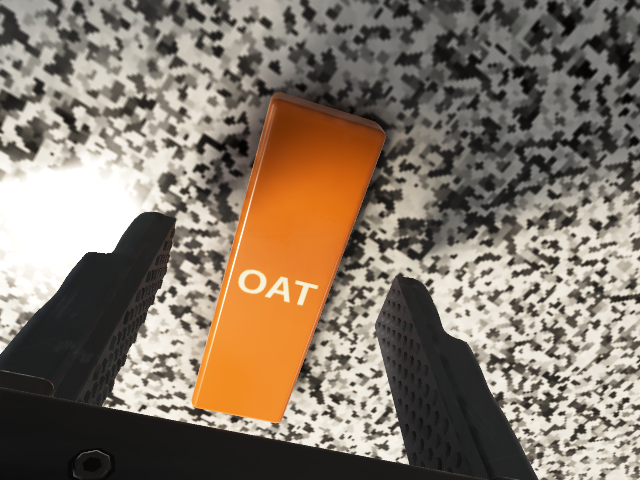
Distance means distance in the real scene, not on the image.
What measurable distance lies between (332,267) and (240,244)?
31mm

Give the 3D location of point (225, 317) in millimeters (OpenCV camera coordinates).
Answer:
(-33, 27, 171)

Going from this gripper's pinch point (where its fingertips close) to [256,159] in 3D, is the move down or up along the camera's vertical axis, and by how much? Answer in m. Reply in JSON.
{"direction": "up", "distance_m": 0.035}

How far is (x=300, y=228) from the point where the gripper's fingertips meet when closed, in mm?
17

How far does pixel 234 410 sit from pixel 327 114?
116 millimetres

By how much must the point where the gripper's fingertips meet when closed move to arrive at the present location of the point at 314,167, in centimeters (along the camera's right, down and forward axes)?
(1.0, -3.2, -0.2)

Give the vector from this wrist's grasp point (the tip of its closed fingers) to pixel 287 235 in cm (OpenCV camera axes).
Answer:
(0.1, -1.2, 0.7)

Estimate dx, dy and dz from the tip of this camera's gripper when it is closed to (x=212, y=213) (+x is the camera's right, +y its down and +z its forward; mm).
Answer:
(-25, -20, 20)

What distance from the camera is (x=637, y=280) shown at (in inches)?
7.58

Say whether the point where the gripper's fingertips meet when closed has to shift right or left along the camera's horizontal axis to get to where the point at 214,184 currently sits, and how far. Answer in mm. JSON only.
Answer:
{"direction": "left", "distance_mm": 24}

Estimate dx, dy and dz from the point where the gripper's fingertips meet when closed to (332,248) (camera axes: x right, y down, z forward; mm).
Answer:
(16, -8, 10)

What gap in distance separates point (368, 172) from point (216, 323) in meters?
0.07

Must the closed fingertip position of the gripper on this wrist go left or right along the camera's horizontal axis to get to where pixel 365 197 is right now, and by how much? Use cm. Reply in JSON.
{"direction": "right", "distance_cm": 2.7}

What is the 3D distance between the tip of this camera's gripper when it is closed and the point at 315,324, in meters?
0.03

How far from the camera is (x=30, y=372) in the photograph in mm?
77

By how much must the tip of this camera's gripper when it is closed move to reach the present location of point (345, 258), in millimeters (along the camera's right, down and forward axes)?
(21, -4, 30)

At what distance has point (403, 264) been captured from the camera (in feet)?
0.60

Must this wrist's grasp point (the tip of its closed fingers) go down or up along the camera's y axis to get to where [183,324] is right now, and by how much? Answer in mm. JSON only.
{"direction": "down", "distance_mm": 22}

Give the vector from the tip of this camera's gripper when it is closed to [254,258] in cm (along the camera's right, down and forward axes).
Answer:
(-1.0, -0.5, 1.0)

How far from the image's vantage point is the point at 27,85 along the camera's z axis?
15.1 centimetres
